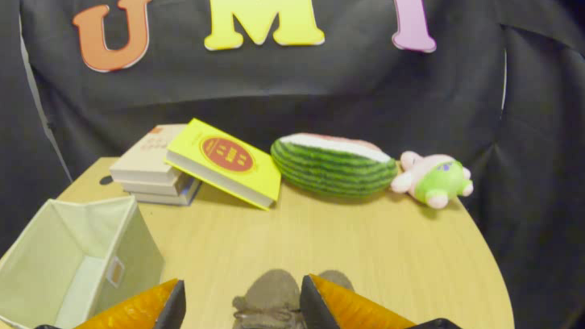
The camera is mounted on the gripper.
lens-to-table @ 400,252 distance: 45 cm
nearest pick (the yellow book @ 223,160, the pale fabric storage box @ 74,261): the pale fabric storage box
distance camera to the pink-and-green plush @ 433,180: 52 cm
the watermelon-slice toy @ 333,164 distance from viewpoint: 54 cm
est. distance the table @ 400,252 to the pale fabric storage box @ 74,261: 63 cm
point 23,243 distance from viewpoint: 21 cm
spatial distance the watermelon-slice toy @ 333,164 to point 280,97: 32 cm
